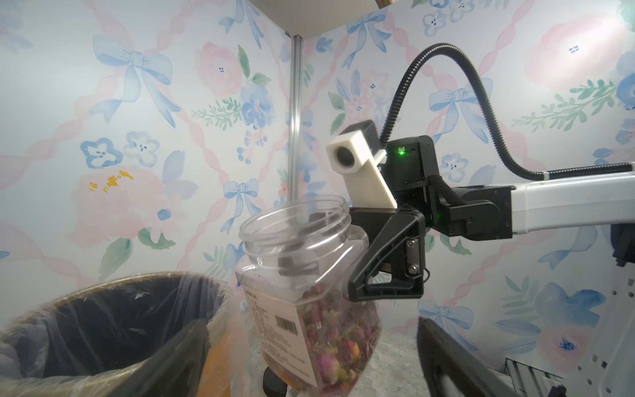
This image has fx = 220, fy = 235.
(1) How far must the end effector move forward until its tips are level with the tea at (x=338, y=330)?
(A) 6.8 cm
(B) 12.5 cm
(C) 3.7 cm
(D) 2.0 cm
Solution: (C) 3.7 cm
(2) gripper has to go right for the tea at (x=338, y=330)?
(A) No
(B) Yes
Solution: (B) Yes
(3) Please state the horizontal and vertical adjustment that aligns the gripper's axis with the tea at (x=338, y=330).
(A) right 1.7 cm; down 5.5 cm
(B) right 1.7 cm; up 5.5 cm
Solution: (A) right 1.7 cm; down 5.5 cm
